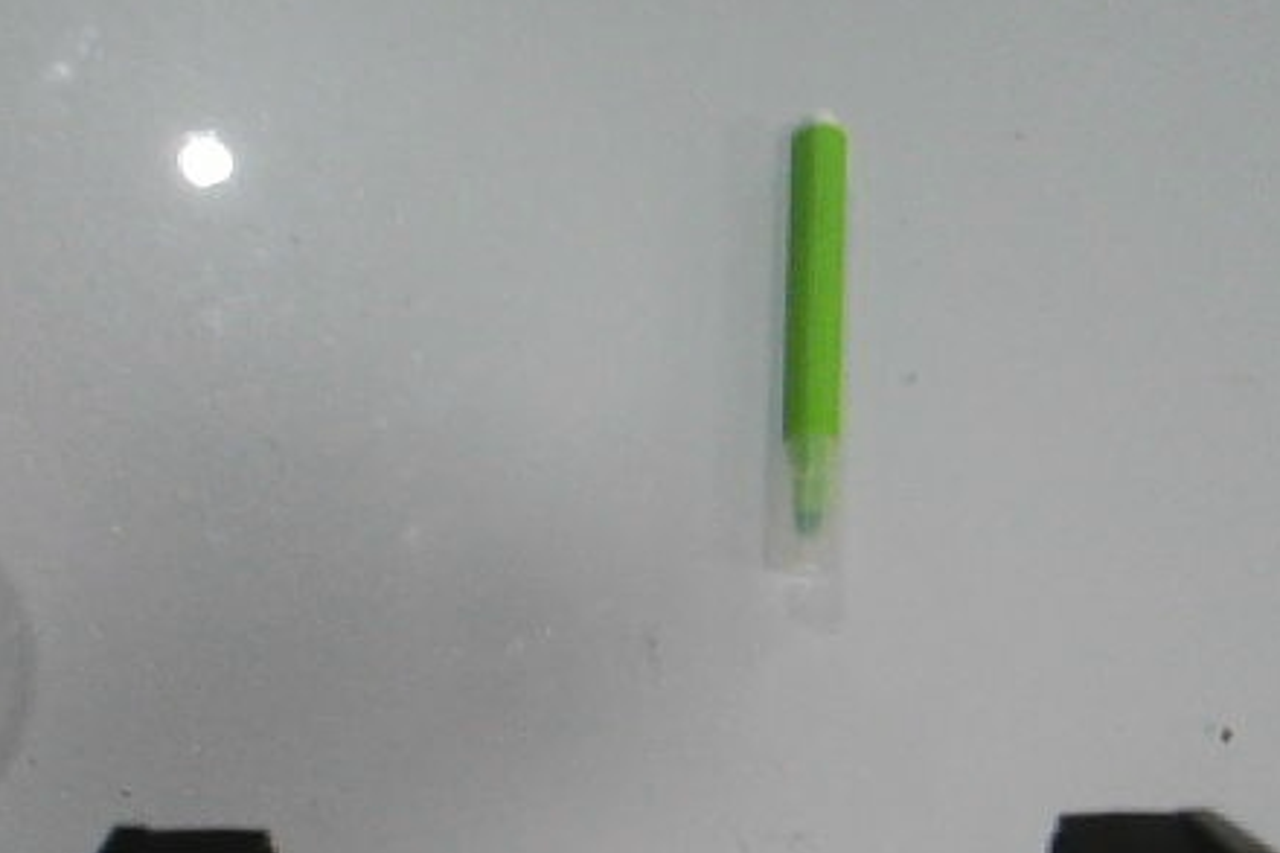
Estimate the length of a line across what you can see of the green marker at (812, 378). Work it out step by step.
Physical size ≈ 11.8 cm
Edges: (808, 548), (820, 117)
Apparent size = √((820 - 808)² + (548 - 117)²) = 431 px
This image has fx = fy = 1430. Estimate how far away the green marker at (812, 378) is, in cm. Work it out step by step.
Depth = focal length × physical size / apparent size = 1430 × 11.8 / 431 = 39.2 cm
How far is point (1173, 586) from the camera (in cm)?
37.9
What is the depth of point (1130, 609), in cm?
37.7
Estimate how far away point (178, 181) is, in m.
0.388
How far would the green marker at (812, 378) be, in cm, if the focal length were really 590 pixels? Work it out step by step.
Depth = focal length × physical size / apparent size = 590 × 11.8 / 431 = 16.2 cm
